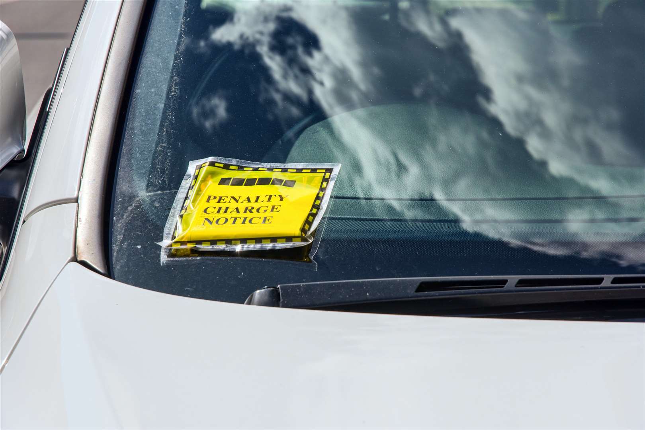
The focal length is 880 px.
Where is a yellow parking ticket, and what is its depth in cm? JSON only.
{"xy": [247, 205], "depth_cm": 85.8}
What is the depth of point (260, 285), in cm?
82.0
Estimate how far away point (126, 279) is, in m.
0.827
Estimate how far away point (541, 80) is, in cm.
95.8
